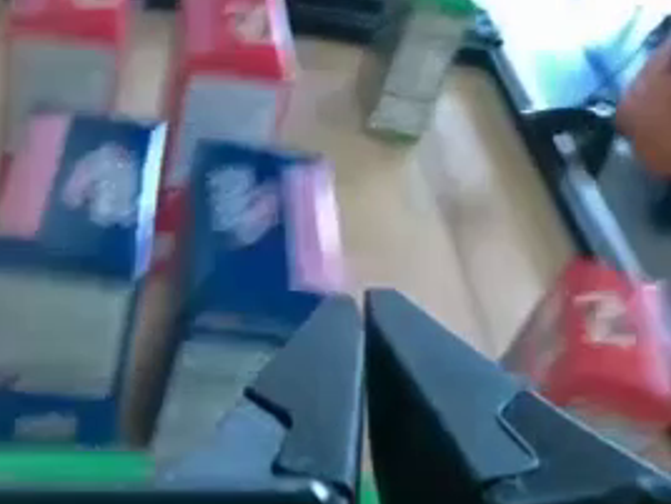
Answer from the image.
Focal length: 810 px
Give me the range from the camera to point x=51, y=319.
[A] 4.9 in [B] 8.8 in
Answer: [B] 8.8 in
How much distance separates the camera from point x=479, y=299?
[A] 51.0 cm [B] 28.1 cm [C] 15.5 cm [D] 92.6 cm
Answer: [A] 51.0 cm
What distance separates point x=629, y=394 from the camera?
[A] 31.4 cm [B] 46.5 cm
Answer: [A] 31.4 cm
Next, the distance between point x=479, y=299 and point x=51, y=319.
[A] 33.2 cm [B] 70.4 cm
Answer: [A] 33.2 cm
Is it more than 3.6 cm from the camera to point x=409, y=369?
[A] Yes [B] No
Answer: [A] Yes
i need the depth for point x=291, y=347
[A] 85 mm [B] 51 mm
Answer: [A] 85 mm
